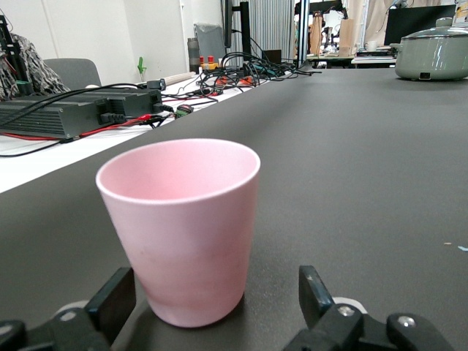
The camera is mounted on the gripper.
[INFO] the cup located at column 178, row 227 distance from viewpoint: 4 inches
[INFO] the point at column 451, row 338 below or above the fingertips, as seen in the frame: below
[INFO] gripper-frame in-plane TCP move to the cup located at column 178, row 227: left: 0 inches / up: 2 inches
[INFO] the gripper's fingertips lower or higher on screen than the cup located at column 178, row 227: lower
